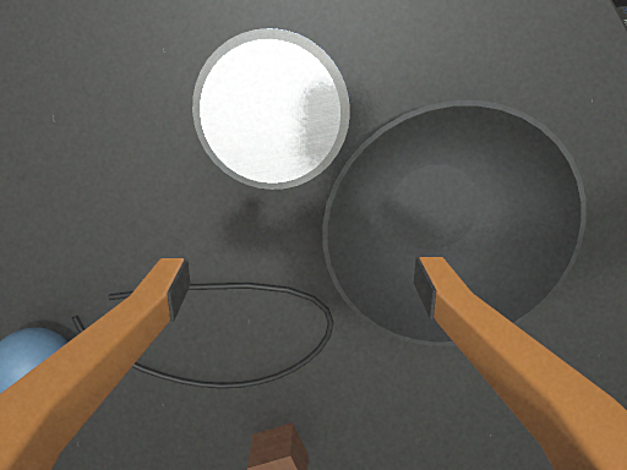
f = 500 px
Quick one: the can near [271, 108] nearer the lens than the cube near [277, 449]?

yes

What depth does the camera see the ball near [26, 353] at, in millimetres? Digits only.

339

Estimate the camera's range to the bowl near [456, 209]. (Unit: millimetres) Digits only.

342

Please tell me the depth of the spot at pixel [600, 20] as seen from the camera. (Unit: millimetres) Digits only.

303

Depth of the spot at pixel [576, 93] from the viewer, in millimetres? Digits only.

318

